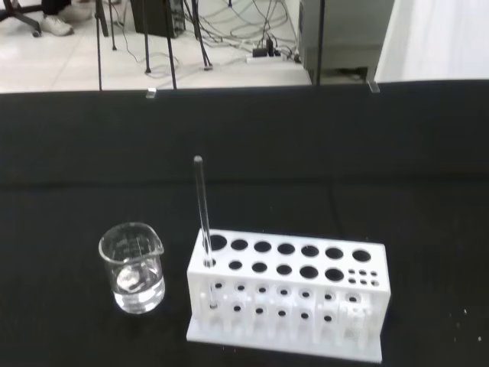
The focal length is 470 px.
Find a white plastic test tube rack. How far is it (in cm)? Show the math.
Location: (296, 294)
Edge pixels: (189, 282), (387, 304)
Apparent size = √((387 - 189)² + (304 - 282)²) = 199 px
Actual size ≈ 22.5 cm
Depth = focal length × actual size / apparent size = 470 × 22.5 / 199 = 53.1 cm
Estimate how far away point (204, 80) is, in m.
2.752
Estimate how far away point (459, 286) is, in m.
0.623
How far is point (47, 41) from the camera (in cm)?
316.4
